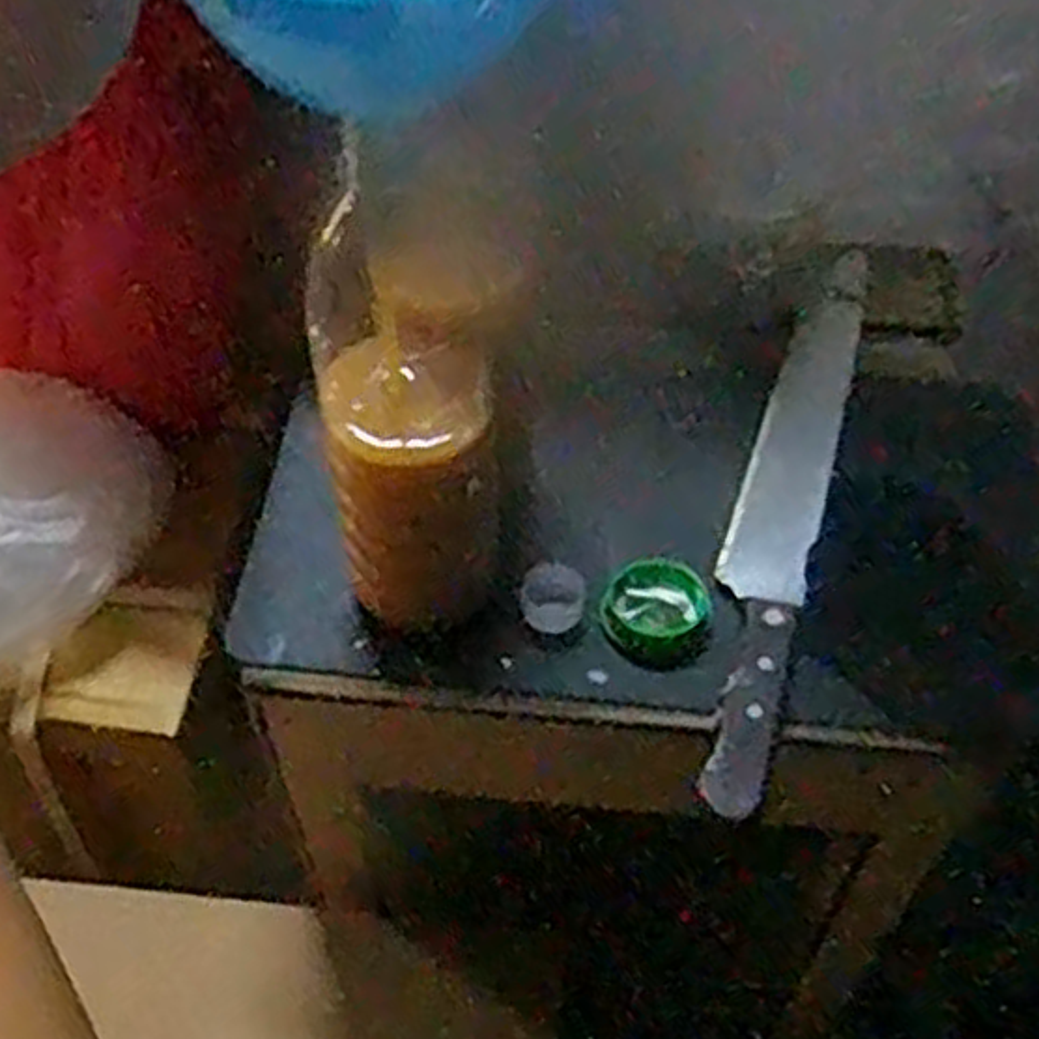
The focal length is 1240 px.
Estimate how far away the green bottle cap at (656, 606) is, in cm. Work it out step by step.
Edges: (599, 611), (713, 611)
True size across the view ~ 5.4 cm
Size in the image = 713 - 599 = 114 px
Distance = focal length * true size / size in the image = 1240 * 5.4 / 114 = 58.7 cm
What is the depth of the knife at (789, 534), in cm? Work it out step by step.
Edges: (843, 253), (724, 819)
True size across the view ~ 28.8 cm
Size in the image = sqrt((843 - 724)**2 + (819 - 253)**2) = 578 px
Distance = focal length * true size / size in the image = 1240 * 28.8 / 578 = 61.8 cm
